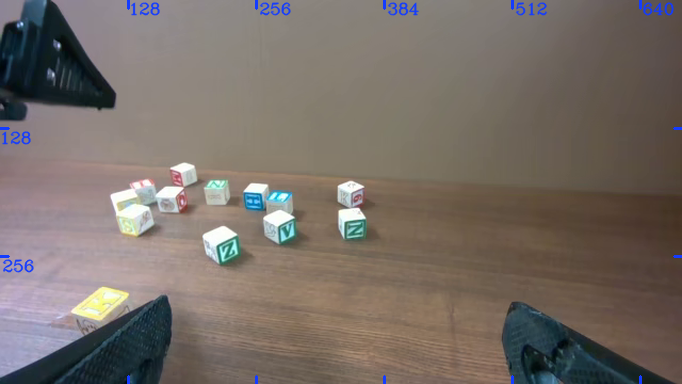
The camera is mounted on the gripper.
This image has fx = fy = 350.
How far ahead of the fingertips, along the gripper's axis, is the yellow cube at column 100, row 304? About 14.0cm
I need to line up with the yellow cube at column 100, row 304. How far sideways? 19.2cm to the left
